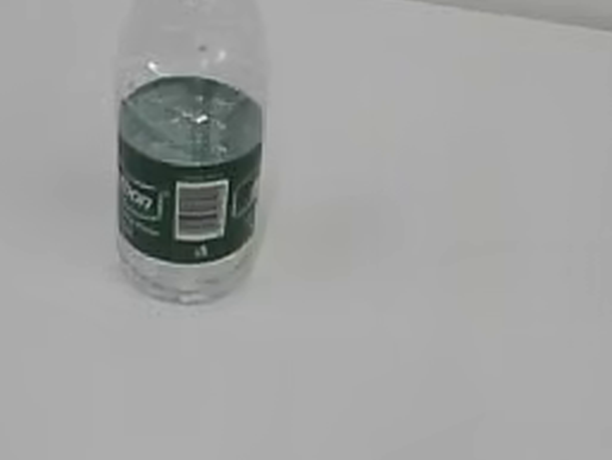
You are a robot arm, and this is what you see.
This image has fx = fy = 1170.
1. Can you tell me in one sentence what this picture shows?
A clear plastic bottle with a dark green label stands on a plain, pale surface.
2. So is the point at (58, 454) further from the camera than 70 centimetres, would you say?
No.
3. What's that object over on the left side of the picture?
It's a clear plastic bottle with a green label.
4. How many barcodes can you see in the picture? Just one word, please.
One
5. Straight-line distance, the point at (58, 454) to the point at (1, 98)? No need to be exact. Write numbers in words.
Twenty-three centimetres.
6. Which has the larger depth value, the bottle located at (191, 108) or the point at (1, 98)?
The point at (1, 98).
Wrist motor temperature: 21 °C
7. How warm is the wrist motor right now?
The wrist motor is at 21 °C.
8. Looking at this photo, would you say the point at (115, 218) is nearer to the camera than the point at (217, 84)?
No.
